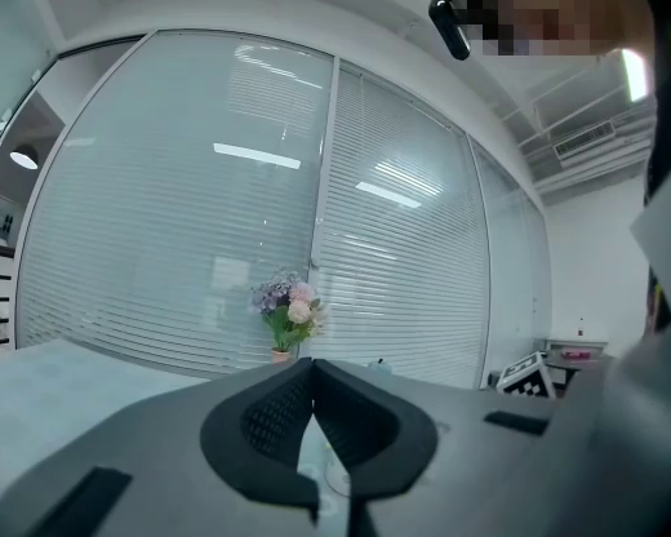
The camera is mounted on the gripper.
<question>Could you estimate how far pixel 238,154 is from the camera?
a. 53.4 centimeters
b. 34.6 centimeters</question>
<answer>a. 53.4 centimeters</answer>
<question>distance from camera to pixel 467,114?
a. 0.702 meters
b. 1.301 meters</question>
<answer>b. 1.301 meters</answer>
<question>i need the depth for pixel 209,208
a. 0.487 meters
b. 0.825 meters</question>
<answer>a. 0.487 meters</answer>
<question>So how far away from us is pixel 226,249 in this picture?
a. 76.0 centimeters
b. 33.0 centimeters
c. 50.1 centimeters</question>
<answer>c. 50.1 centimeters</answer>
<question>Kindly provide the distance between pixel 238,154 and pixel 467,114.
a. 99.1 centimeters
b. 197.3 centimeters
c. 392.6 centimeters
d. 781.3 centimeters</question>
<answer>b. 197.3 centimeters</answer>
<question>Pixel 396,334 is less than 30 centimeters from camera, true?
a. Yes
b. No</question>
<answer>b. No</answer>
